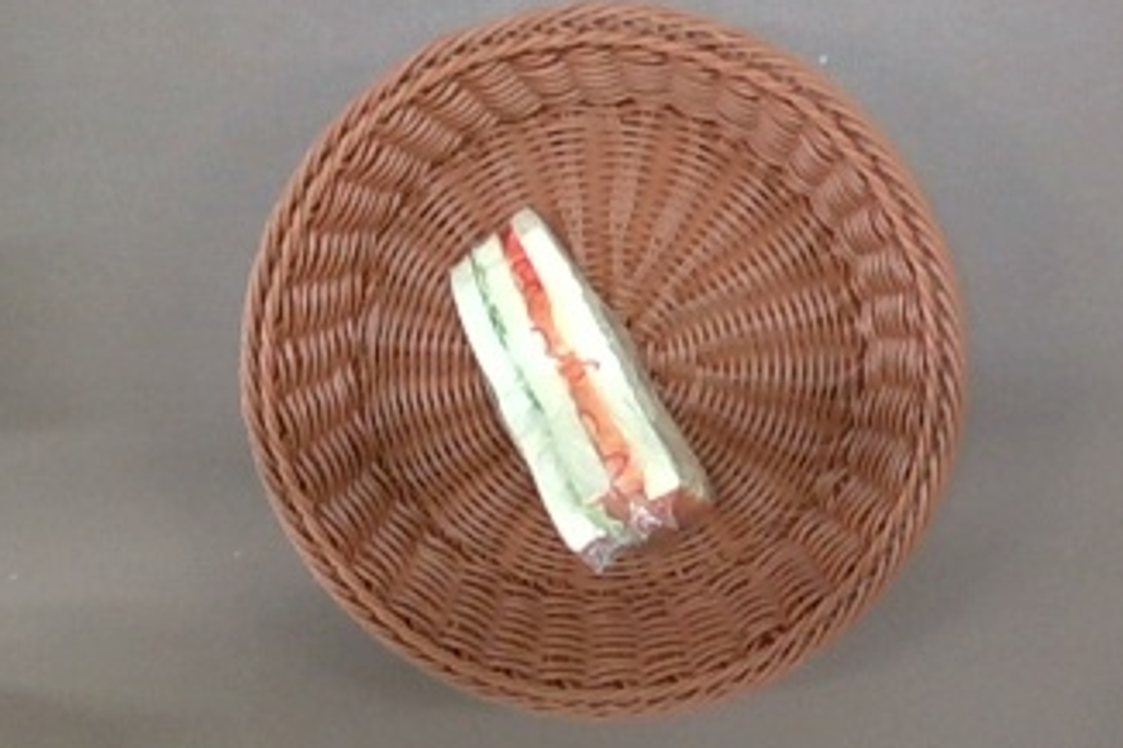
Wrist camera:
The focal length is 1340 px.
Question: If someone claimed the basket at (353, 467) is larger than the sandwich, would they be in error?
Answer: no

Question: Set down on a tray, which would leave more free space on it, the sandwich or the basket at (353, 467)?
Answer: the sandwich

